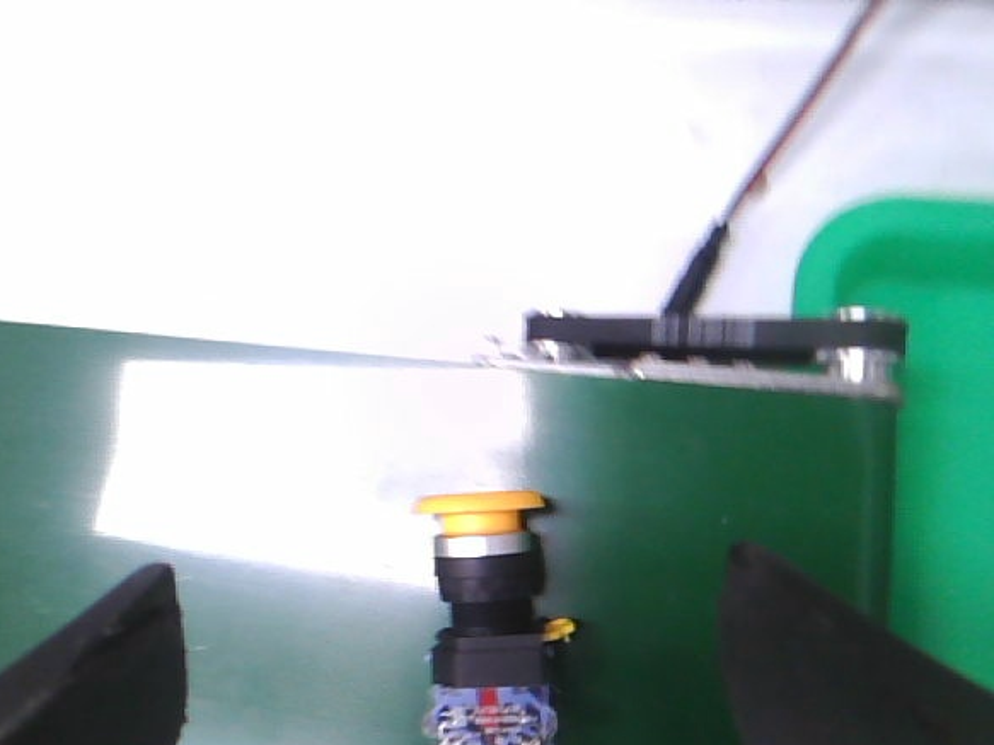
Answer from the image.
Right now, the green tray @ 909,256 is 10 in from the gripper tips.
